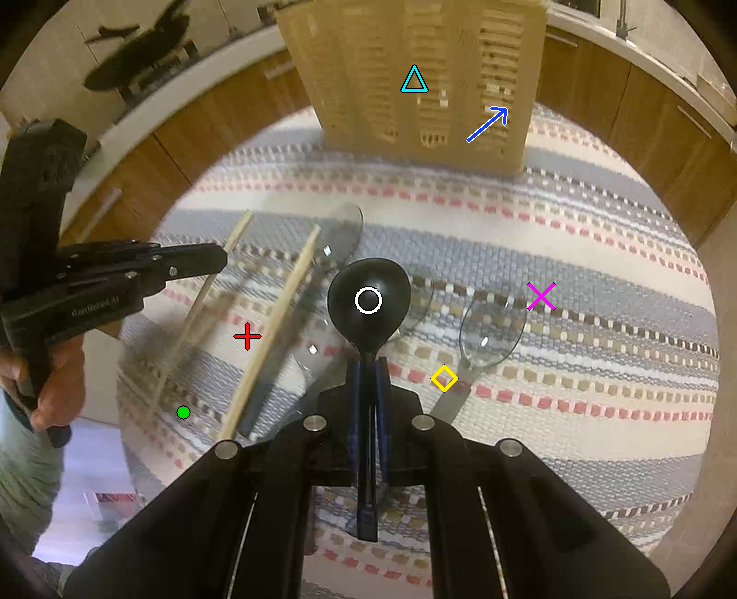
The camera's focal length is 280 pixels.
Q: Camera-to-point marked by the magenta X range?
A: The estimated depth of the point marked by the magenta X from the camera is 0.155 metres.
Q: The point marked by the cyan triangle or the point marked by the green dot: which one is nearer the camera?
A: Looking at the point marked by the cyan triangle and the point marked by the green dot, what sits nearer the lens is the point marked by the cyan triangle.
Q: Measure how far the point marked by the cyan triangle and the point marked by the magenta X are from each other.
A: distance from the point marked by the cyan triangle to the point marked by the magenta X is roughly 0.166 metres
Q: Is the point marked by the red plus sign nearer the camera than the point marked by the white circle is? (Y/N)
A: N
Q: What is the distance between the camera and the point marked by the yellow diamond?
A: The camera is separated from the point marked by the yellow diamond by 0.150 metres.
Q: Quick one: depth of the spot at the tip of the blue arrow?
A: From the viewpoint of this photo, the spot at the tip of the blue arrow is 0.143 metres away.
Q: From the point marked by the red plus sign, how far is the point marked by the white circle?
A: The vector from the point marked by the red plus sign to the point marked by the white circle has a length of 0.108 metres.
